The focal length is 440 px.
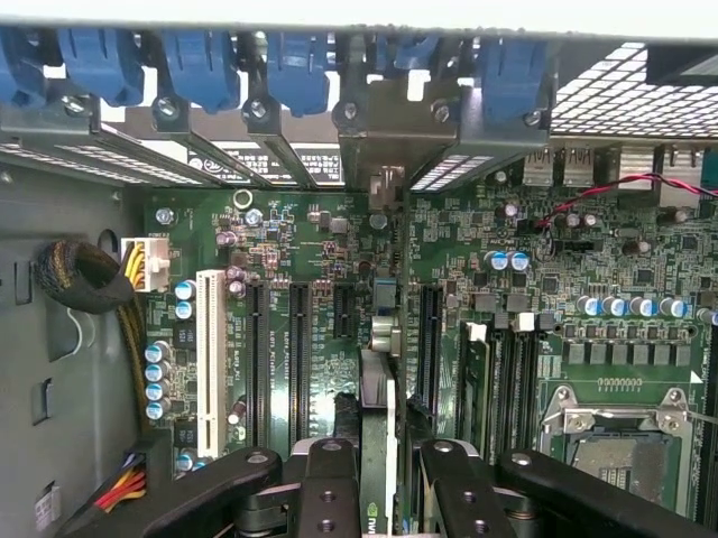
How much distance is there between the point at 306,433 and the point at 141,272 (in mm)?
106

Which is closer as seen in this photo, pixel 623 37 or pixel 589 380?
pixel 623 37

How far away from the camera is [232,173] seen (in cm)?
16.9

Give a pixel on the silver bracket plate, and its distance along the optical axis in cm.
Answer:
(376, 129), 10.1 cm

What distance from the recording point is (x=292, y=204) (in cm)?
20.7

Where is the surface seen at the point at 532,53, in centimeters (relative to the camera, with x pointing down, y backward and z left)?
(-4.1, -8.1, -3.2)

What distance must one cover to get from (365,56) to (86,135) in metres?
0.065

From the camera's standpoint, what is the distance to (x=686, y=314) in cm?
21.2

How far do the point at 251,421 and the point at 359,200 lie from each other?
4.64 inches

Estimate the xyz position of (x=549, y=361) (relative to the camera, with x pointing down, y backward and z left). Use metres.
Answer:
(0.042, -0.214, -0.093)

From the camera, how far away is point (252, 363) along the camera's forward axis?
8.30 inches

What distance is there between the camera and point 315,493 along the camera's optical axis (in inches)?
3.31

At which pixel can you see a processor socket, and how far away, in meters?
(611, 438), 0.215 meters

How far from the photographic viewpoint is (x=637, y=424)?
215mm

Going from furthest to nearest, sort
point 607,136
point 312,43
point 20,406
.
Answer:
point 607,136 → point 20,406 → point 312,43

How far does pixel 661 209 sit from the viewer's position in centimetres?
20.7

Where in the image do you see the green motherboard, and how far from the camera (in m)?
[325, 241], 0.208 m

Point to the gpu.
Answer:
(385,392)

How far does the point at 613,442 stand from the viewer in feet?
0.705

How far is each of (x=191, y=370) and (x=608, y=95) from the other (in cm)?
20.0
